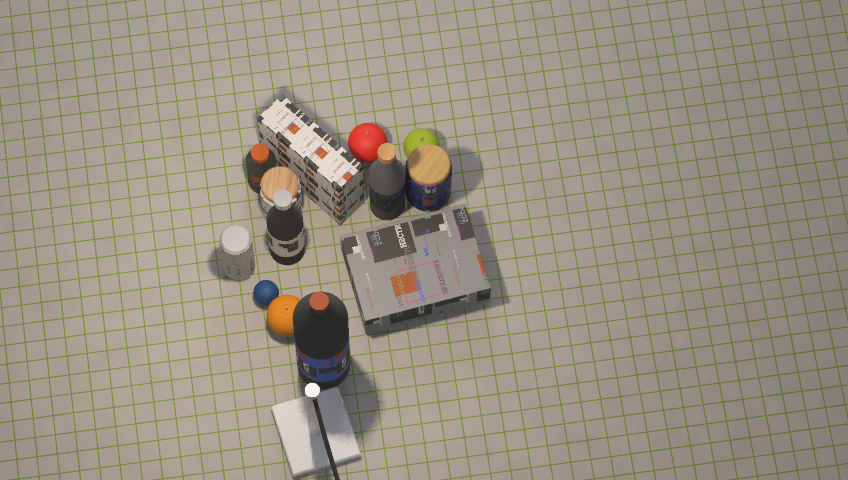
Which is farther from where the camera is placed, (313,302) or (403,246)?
(403,246)

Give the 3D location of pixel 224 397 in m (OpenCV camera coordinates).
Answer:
(-0.328, 0.259, 4.834)

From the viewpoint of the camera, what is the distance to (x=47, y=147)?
4.989m

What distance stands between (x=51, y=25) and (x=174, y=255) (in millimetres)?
479

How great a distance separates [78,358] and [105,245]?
20.3 centimetres

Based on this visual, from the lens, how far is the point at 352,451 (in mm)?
4788

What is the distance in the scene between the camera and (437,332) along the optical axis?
16.003 ft

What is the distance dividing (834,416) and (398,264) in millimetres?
760

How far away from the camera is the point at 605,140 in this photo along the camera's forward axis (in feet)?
16.414

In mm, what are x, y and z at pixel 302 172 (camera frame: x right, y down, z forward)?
(-202, -112, 4874)

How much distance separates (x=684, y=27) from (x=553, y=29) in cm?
22.7

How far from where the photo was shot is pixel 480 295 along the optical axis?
4.857 m

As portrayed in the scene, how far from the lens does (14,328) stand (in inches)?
191.88

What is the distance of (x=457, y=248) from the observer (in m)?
4.861

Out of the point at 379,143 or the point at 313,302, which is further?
the point at 379,143

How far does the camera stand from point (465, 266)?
4850mm
